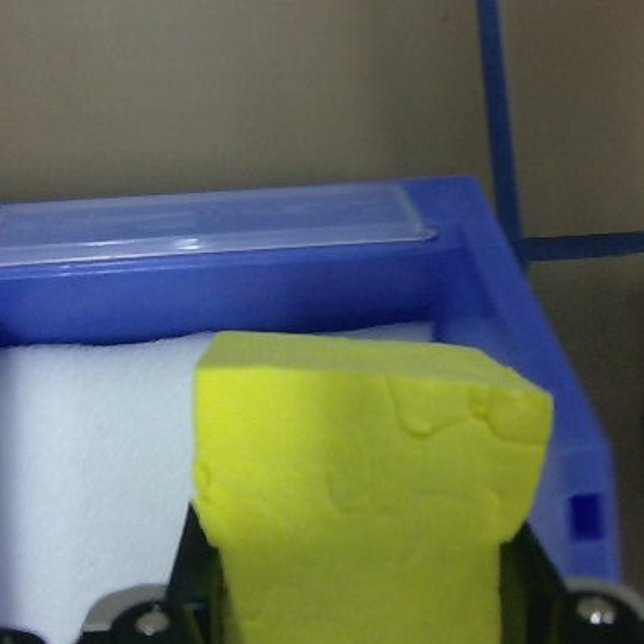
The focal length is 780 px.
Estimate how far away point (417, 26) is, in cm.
33.9
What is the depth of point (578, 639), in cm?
10.4
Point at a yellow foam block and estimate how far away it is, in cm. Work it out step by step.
Position in the image: (368, 470)
Edge pixels: (195, 498), (531, 498)
Size in the image = 531 − 195 = 336 px
Actual size ≈ 5.5 cm
Depth = focal length × actual size / size in the image = 780 × 5.5 / 336 = 12.8 cm
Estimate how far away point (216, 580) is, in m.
0.13
